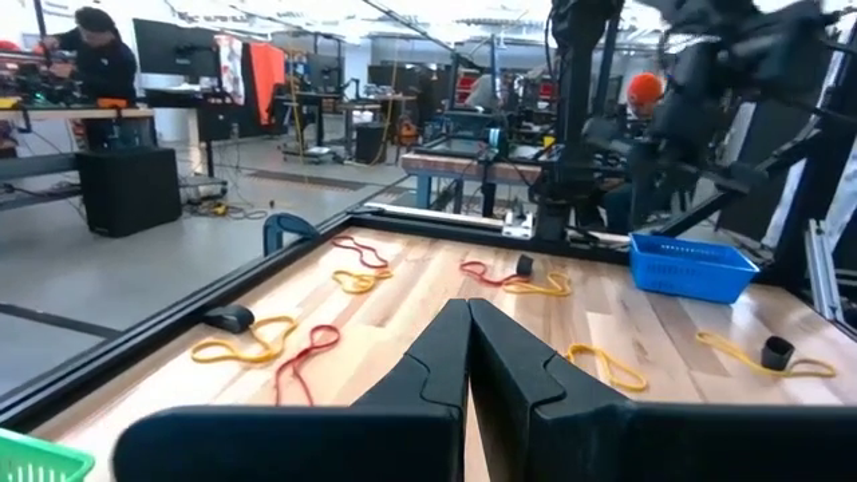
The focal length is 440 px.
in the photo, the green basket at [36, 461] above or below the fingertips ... below
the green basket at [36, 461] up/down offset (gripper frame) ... 4.9 inches down
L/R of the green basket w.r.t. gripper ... left
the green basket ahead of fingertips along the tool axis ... 2.9 inches
